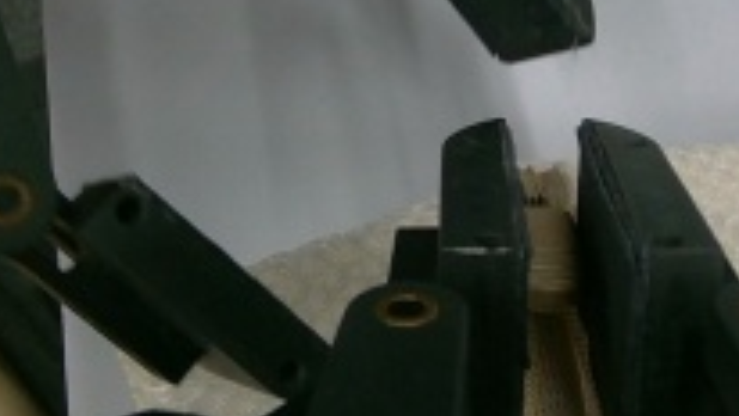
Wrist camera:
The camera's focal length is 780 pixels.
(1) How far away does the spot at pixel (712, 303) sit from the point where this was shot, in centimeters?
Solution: About 6.7 centimeters.
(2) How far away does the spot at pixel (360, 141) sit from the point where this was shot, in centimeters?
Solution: About 17.2 centimeters.
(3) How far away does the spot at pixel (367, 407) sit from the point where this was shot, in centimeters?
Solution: About 6.0 centimeters.
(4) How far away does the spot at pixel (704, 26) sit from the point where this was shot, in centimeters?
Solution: About 16.6 centimeters.
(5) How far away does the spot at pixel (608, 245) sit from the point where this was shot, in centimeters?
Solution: About 7.8 centimeters.
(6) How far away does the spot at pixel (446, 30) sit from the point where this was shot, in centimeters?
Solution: About 17.5 centimeters.
